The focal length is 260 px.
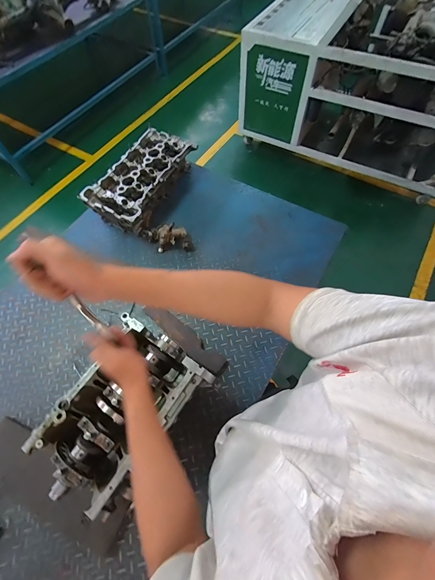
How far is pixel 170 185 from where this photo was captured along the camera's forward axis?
120.2 centimetres

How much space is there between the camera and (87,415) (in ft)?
1.98

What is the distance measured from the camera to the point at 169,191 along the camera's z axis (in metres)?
1.20

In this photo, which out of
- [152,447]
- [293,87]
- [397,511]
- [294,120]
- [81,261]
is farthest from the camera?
[294,120]

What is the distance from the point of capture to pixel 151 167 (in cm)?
111.1

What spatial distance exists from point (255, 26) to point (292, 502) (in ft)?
8.30

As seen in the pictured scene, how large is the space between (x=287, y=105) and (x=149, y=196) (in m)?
1.59

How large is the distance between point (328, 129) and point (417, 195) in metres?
0.93

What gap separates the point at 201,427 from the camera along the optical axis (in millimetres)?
805

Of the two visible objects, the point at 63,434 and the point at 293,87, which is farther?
the point at 293,87

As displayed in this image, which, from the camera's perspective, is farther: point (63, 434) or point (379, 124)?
point (379, 124)

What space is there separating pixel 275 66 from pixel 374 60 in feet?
2.04

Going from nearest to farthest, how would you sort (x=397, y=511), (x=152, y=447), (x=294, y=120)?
(x=397, y=511) → (x=152, y=447) → (x=294, y=120)

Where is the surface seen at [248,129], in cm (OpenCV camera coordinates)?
(27.1, -140.4, 224.2)

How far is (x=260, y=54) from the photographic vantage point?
178.5 cm

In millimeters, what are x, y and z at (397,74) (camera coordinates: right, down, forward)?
(1125, -1351, 1609)

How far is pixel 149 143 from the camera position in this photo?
47.04 inches

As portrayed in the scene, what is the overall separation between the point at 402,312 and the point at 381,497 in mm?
154

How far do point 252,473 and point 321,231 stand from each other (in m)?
1.01

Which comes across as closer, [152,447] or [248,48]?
[152,447]

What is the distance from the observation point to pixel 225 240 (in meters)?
1.09

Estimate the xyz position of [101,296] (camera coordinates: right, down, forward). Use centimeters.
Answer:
(-15.0, 0.8, 32.9)

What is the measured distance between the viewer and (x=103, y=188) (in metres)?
1.09
